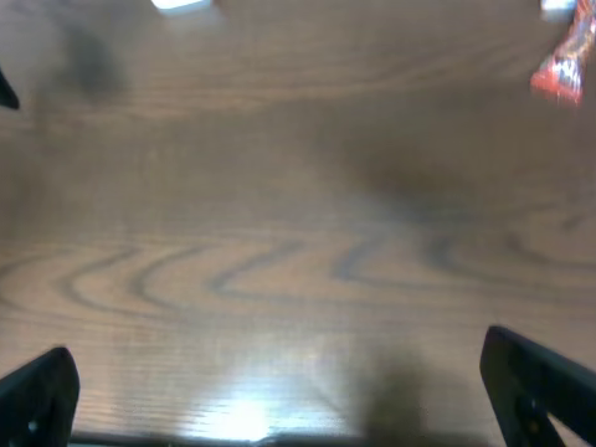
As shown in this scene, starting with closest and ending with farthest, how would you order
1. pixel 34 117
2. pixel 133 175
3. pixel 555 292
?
pixel 555 292 → pixel 133 175 → pixel 34 117

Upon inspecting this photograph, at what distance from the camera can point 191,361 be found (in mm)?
427

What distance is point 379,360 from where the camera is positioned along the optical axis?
1.328ft

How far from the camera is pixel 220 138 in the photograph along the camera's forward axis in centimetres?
50.1

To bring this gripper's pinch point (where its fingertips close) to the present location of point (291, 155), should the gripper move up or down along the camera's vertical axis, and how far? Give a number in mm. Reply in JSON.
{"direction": "up", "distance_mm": 115}

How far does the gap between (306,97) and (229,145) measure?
113 mm

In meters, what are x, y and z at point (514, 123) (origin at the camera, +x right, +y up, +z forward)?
(0.235, 0.109, 0.457)

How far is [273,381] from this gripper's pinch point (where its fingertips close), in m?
0.341

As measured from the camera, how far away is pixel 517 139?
17.79 inches

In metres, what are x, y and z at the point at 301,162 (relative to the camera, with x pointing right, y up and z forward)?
(0.003, 0.072, 0.478)

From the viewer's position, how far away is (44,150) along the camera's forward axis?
0.533m

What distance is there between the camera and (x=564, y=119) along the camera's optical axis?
1.480ft

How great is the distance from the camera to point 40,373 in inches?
3.11

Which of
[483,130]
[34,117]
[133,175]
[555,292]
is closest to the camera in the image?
[555,292]

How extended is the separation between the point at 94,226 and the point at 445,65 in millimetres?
471

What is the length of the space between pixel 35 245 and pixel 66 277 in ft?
0.225

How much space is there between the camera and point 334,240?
44.6cm

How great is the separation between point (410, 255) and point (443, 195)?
2.97 inches

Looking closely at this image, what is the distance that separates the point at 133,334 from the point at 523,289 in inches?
16.18

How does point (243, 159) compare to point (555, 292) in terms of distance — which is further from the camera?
point (243, 159)

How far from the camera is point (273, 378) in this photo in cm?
41.2

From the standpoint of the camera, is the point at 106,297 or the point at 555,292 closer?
the point at 555,292

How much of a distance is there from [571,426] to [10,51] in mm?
786

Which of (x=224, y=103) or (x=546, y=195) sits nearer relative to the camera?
(x=546, y=195)

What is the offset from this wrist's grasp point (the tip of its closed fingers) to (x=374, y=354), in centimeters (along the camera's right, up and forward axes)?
(8.3, -9.6, 31.2)

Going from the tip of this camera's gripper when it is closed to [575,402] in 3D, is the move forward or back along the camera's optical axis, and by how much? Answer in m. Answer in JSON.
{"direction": "back", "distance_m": 0.026}

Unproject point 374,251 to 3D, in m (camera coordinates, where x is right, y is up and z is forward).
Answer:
(0.080, -0.030, 0.436)
